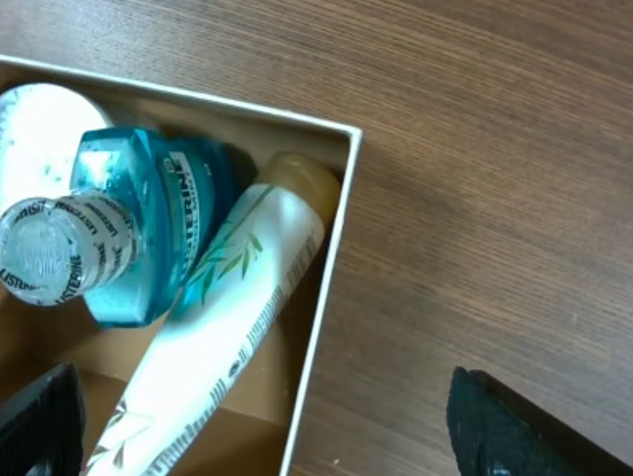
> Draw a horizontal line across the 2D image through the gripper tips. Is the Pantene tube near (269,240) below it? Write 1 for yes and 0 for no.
0
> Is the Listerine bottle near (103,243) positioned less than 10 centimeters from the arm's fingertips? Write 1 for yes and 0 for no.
1
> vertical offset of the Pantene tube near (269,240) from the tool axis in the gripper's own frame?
down 4.4 centimeters
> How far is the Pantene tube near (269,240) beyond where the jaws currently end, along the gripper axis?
13.6 centimeters
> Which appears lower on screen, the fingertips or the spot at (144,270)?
the fingertips
